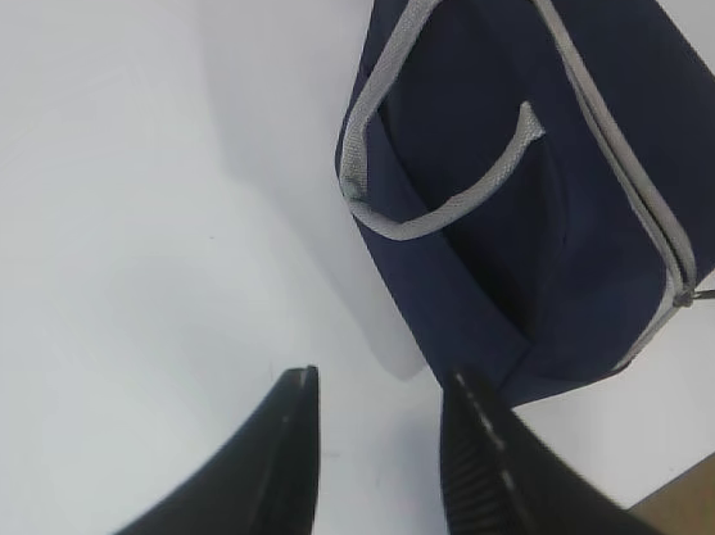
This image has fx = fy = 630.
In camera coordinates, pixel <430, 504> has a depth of 18.0 inches.
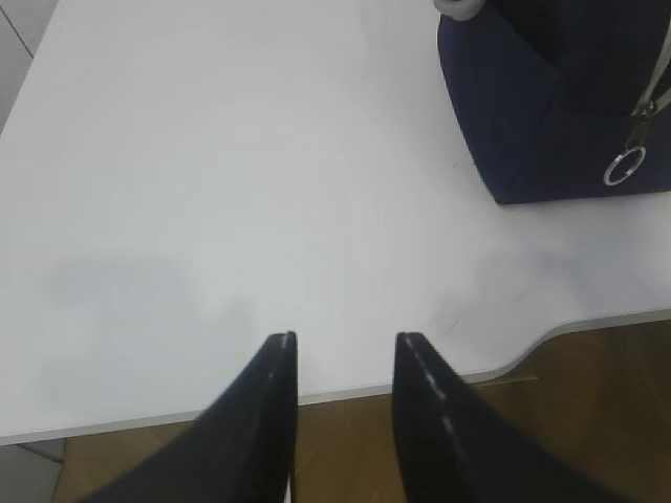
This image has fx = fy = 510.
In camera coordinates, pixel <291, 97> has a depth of 18.7 inches.
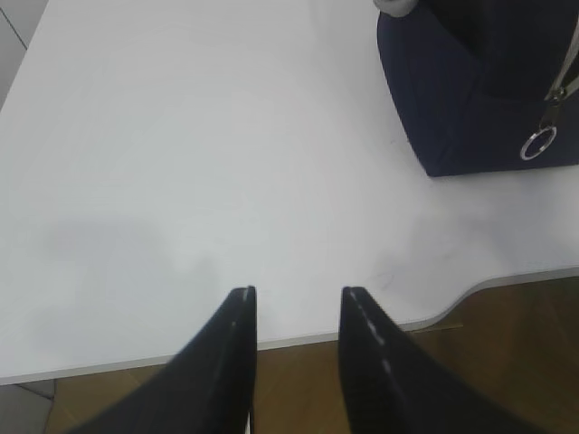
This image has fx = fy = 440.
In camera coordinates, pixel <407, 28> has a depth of 14.4 inches.
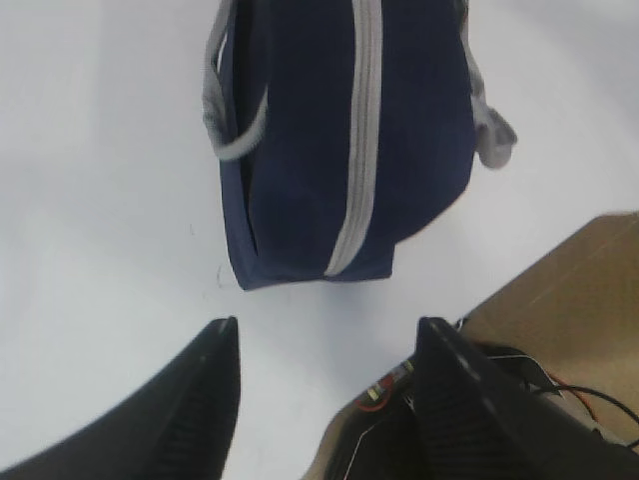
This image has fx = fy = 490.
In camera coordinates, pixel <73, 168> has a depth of 18.2 inches.
